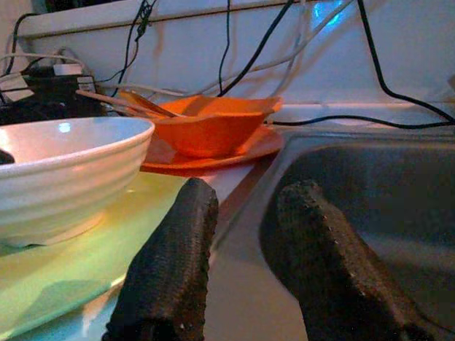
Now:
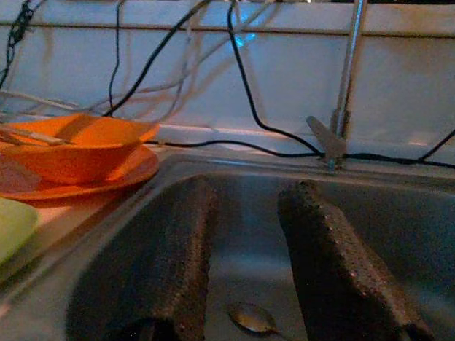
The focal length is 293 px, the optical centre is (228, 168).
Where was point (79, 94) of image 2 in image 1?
[188, 81]
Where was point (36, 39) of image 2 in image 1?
[148, 35]
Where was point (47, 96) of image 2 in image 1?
[158, 87]
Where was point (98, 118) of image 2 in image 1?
[215, 98]
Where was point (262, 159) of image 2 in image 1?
[386, 131]
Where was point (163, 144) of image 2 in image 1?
[271, 123]
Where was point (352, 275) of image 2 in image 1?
on the gripper
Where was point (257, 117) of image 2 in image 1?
[383, 84]
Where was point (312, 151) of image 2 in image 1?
[445, 120]
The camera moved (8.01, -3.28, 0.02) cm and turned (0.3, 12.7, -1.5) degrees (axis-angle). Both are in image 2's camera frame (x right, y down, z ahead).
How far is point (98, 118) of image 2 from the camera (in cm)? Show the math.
Same point in image 1: (215, 98)
Lens distortion: small
Corrected for the turn = (215, 98) rotated by (-0.3, -12.7, 1.5) degrees = (150, 96)
Disparity in x = 150 - 98 = 52 px
Pixels from centre = 150 - 228 = -78 px
Depth = (focal length * move right - pixels from centre * move ahead) / disparity = (293 * 8.01 - (-78) * 0.02) / 52 = (2346.93 - (-1.56)) / 52 = 2348.49 / 52 = 45.2 cm
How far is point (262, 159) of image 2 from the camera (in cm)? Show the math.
Same point in image 1: (386, 131)
Lens distortion: small
Corrected for the turn = (386, 131) rotated by (-0.3, -12.7, 1.5) degrees = (311, 139)
Disparity in x = 311 - 262 = 49 px
Pixels from centre = 311 - 228 = 83 px
Depth = (focal length * move right - pixels from centre * move ahead) / disparity = (293 * 8.01 - 83 * 0.02) / 49 = (2346.93 - 1.66) / 49 = 2345.27 / 49 = 47.9 cm
